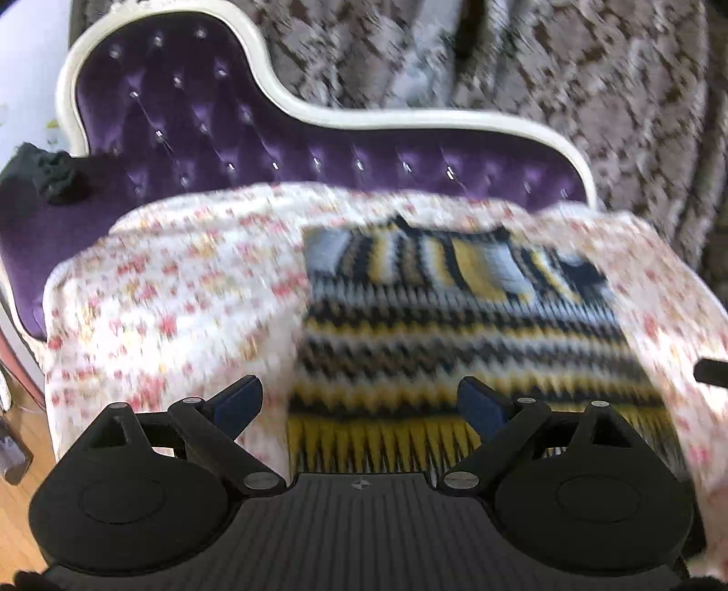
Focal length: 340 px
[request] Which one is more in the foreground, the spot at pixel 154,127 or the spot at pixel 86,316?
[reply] The spot at pixel 86,316
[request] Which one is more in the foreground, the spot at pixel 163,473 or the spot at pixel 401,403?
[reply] The spot at pixel 163,473
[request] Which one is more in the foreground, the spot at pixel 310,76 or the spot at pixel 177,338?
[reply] The spot at pixel 177,338
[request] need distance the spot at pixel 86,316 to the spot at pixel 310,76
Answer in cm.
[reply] 60.6 cm
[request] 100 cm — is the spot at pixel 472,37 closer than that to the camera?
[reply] Yep
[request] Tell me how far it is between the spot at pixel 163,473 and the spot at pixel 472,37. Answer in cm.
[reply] 77.5 cm
